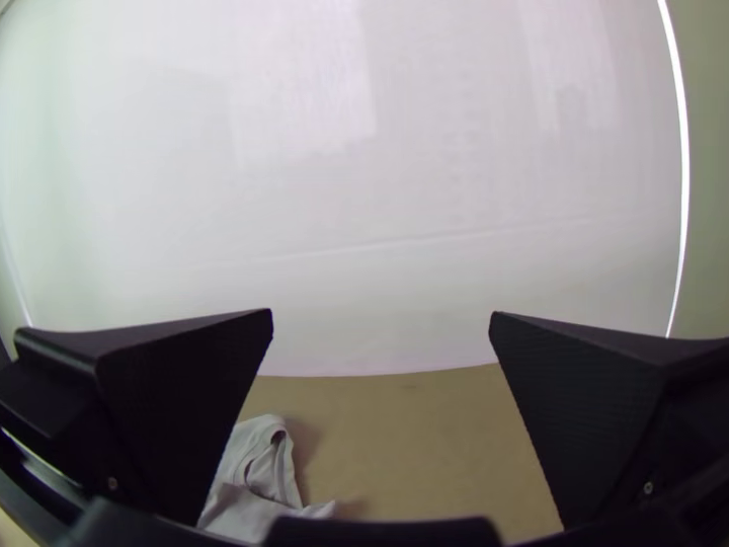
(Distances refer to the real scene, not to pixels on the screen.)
**Measure pixel (x=200, y=129) to pixel (x=302, y=275), straight line.**
0.304 m.

**Between pixel (x=259, y=518) and pixel (x=516, y=95), how far is it?**
0.666 m.

**How far does pixel (x=302, y=275) lie from the point of view of this shot?**
0.570 m.

**What's farther from the viewpoint: pixel (x=516, y=95) or pixel (x=153, y=169)?**
Pixel (x=153, y=169).

**Taking depth into account, what's the distance between pixel (x=143, y=299) and pixel (x=153, y=169)?**
0.279 m.

**Determine whether pixel (x=259, y=518) or pixel (x=347, y=400) is closer to the camera.**
Pixel (x=259, y=518).

**Are the camera and pixel (x=200, y=129) more than 1 m apart?**
No.

